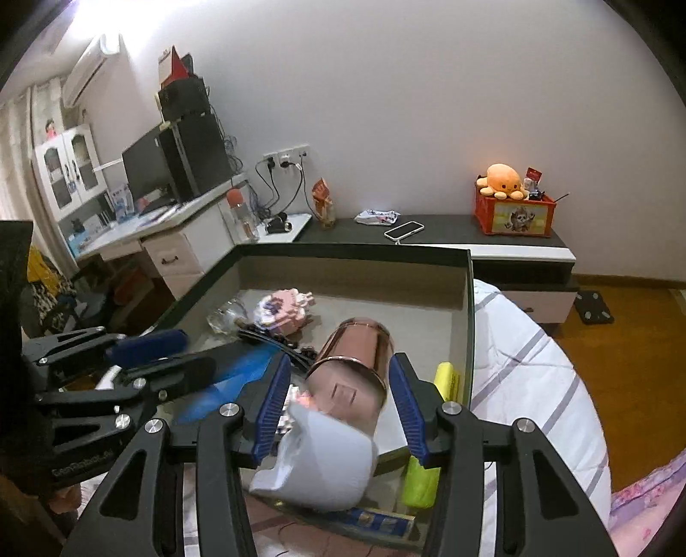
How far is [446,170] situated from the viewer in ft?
3.200

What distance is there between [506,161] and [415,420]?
1.215 meters

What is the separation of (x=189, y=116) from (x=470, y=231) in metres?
1.272

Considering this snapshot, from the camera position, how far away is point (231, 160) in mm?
1124

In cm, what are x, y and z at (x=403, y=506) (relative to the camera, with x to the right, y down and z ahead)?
(3.9, 12.6, 11.5)

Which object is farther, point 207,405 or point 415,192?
point 415,192

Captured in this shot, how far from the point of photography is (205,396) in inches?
6.16

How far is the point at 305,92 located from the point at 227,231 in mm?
708

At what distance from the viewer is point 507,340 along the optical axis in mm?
193

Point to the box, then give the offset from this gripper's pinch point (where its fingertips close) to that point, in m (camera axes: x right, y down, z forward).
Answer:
(470, 300), offset (0.095, -0.031, 0.047)

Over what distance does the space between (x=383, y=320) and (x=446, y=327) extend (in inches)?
2.31

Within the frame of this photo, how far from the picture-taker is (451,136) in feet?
2.874

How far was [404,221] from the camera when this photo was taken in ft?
3.546

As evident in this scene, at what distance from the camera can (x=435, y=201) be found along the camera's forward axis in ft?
3.532

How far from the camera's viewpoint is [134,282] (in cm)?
181.6

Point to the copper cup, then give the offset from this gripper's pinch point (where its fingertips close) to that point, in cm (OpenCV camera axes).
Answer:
[352,364], offset (0.6, -0.2, -0.6)

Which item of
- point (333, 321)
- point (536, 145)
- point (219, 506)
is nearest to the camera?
point (219, 506)

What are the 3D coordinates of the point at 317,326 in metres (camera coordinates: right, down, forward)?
(-0.020, 0.032, 0.254)

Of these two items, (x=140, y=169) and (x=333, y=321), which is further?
(x=140, y=169)
